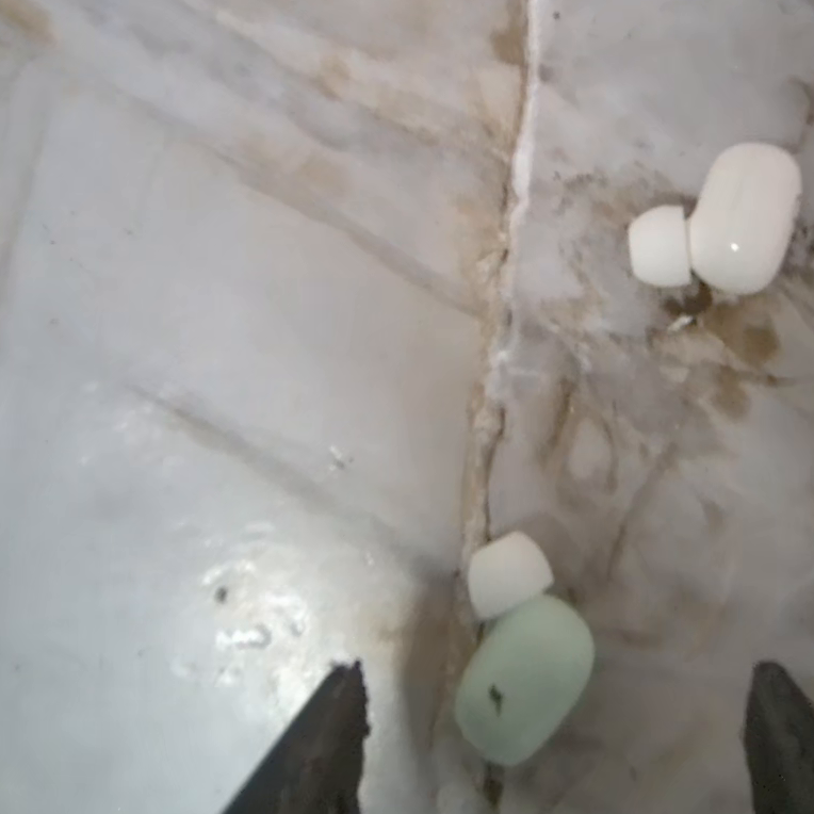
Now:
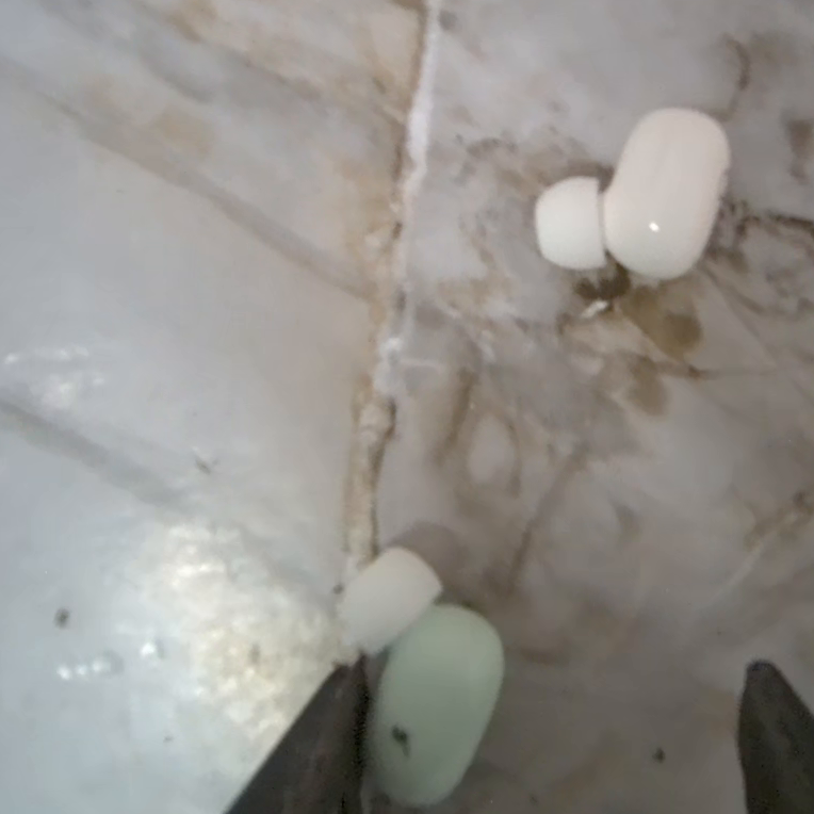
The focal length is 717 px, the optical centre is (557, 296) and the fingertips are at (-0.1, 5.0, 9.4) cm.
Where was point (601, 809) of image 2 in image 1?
[695, 784]
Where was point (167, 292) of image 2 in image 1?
[310, 312]
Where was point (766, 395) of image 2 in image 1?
out of view
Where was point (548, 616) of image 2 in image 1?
[643, 601]
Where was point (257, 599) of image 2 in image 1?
[385, 580]
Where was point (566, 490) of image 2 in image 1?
[657, 487]
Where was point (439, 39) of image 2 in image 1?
[538, 90]
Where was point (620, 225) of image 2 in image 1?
[704, 247]
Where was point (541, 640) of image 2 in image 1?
[637, 624]
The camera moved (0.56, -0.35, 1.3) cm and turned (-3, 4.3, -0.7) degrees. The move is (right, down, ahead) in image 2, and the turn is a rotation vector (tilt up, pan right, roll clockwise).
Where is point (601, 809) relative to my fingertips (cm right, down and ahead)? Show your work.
Match in image 1: (695, 784)
Lens distortion: small
Without the rotation = (695, 784) rotated by (3, -4.3, 0.7) degrees = (631, 727)
Disparity in y = 727 - 809 = -82 px
Pixels from centre = 727 - 296 = 431 px
Depth = (focal length · move down - pixels from centre · move ahead) / disparity = (717 · (-0.35) - 431 · 1.3) / (-82) = (-250.95 - 560.3) / (-82) = -811.25 / (-82) = 9.9 cm
Right of the camera ≈ 0.6 cm
Down from the camera ≈ 6.6 cm
From the fingertips = (right, down, depth) - fingertips = (0.6, 6.6, 9.9) - (-0.1, 5.0, 9.4) = (0.7, 1.6, 0.5) cm
Between the fingers? maybe
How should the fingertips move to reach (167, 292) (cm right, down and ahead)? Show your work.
Match in image 1: (310, 312)
Lens distortion: small
Without the rotation = (310, 312) rotated by (3, -4.3, 0.7) degrees = (248, 271)
Disparity in x = 248 - 167 = 81 px
Pixels from centre = 248 - 557 = -309 px
Depth = (focal length · move right - pixels from centre · move ahead) / disparity = (717 · 0.56 - (-309) · 1.3) / 81 = (401.52 - (-401.7)) / 81 = 803.22 / 81 = 9.9 cm
Right of the camera = (x - centre x) · depth / focal length = (167 - 557) · 9.9 / 717 = -5.4 cm
Down from the camera = (y - centre y) · depth / focal length = (292 - 296) · 9.9 / 717 = -0.1 cm
From the fingertips = (right, down, depth) - fingertips = (-5.4, -0.1, 9.9) - (-0.1, 5.0, 9.4) = (-5.3, -5.1, 0.5) cm
Between the fingers? no
